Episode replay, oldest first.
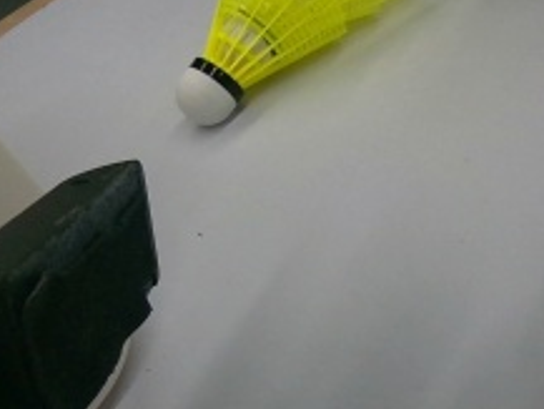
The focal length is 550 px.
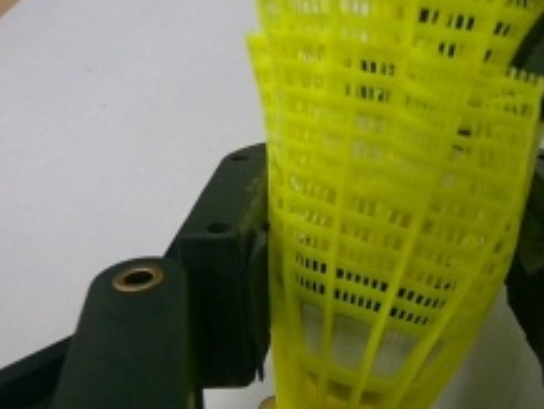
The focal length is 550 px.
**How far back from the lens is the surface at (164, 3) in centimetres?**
29.3 centimetres

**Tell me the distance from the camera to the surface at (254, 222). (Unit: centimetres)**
8.6 centimetres

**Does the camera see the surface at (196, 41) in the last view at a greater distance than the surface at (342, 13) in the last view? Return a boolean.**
true

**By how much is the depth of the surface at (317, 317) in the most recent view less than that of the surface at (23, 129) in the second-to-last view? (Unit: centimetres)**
24.5 centimetres

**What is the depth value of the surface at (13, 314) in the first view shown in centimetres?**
7.0 centimetres

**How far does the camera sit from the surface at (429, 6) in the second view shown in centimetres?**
6.3 centimetres

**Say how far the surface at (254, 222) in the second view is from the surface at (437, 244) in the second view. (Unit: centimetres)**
2.9 centimetres

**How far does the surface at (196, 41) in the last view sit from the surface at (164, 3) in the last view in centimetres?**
5.0 centimetres

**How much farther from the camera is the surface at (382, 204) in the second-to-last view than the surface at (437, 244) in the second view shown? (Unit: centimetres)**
12.2 centimetres

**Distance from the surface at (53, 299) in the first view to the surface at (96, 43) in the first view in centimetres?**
32.9 centimetres

